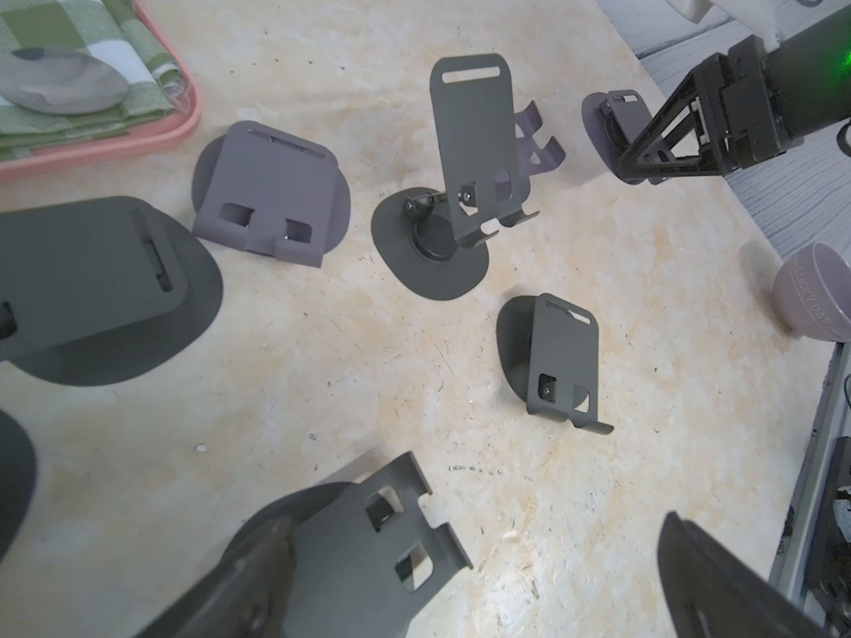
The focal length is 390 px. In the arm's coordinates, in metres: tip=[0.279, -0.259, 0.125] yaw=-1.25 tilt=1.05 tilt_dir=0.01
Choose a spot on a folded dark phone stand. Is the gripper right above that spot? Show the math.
Folded dark phone stand: pixel (358, 551)
Spot straight below the gripper: (369, 535)
Error right in the picture ≈ -0.004 m
Error up in the picture ≈ -0.006 m
Picture right, in the arm's axes = (cos(yaw), sin(yaw)) = (cos(-1.25), sin(-1.25)) = (0.315, -0.949)
Picture up, in the arm's axes = (-sin(yaw), cos(yaw)) = (0.949, 0.315)
Move = error right · picture right + error up · picture up = -0.004 · (0.315, -0.949) + (-0.006) · (0.949, 0.315) = (-0.007, 0.002) m
Goal = tip + move = (0.279, -0.259) + (-0.007, 0.002) = (0.272, -0.257) m
Length of the move = √((-0.007)² + 0.002²) = 0.007 m
Lined up (within 0.02 m)? 0.007 < 0.02, so yes
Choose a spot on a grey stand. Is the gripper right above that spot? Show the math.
Grey stand: pixel (474, 128)
Spot straight below the gripper: (369, 535)
Error right in the picture ≈ 0.013 m
Error up in the picture ≈ 0.170 m
Picture right, in the arm's axes = (cos(yaw), sin(yaw)) = (cos(-1.25), sin(-1.25)) = (0.315, -0.949)
Picture up, in the arm's axes = (-sin(yaw), cos(yaw)) = (0.949, 0.315)
Move = error right · picture right + error up · picture up = 0.013 · (0.315, -0.949) + 0.170 · (0.949, 0.315) = (0.165, 0.041) m
Goal = tip + move = (0.279, -0.259) + (0.165, 0.041) = (0.444, -0.218) m
Length of the move = √(0.165² + 0.041²) = 0.170 m
Lined up (within 0.02 m)? 0.170 ≥ 0.02, so no
